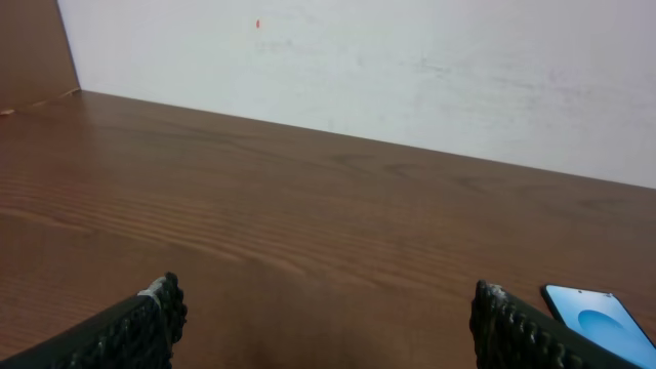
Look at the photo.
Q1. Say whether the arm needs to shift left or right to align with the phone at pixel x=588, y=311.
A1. Right

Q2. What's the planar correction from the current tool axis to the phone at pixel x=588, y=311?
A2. Right: 24.8 centimetres, then down: 17.6 centimetres

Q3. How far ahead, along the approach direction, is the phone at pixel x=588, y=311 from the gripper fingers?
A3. Around 16.1 centimetres

